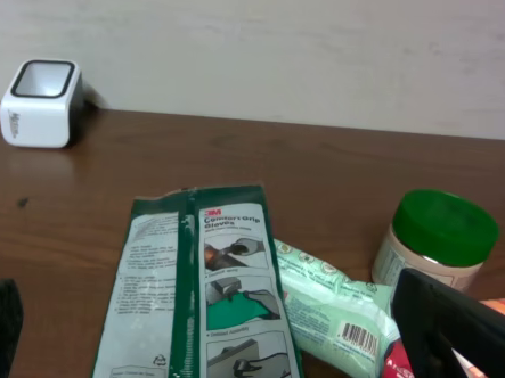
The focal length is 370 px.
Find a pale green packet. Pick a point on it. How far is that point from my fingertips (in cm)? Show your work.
Where the fingertips would meet: pixel (199, 307), depth ≈ 9.5 cm
Pale green packet: pixel (344, 330), depth ≈ 25.5 cm
Forward = object depth − fingertip depth = 25.5 − 9.5 = 16.0 cm
Right of the fingertips ≈ 10.0 cm
Down from the fingertips ≈ 7.6 cm
Total distance = √(forward² + right² + down²) = √(16.0² + 10.0² + 7.6²) = 20.3 cm
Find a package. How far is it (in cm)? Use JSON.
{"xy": [197, 320], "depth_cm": 25.6}
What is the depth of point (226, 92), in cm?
58.9
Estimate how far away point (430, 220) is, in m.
0.270
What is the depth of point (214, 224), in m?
0.331
